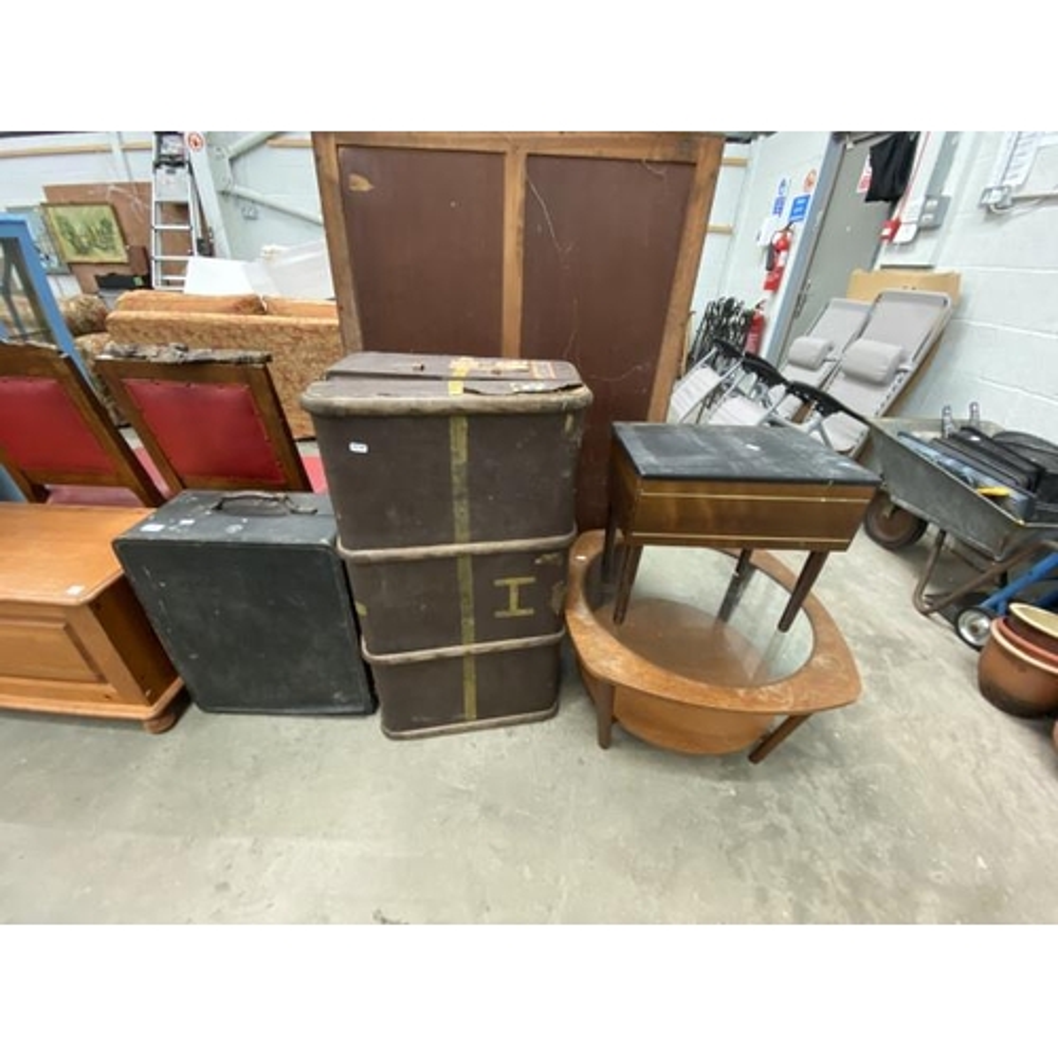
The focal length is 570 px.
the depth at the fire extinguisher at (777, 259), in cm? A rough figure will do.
Approximately 393 cm.
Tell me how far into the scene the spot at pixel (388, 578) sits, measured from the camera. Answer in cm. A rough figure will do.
Approximately 129 cm.
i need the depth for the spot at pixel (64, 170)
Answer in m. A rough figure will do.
Approximately 5.72 m.
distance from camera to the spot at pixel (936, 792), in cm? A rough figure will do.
Approximately 144 cm.
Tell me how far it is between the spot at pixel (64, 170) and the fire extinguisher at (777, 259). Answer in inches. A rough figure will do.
Approximately 269 in.
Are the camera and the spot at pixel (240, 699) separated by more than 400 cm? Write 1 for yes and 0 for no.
0
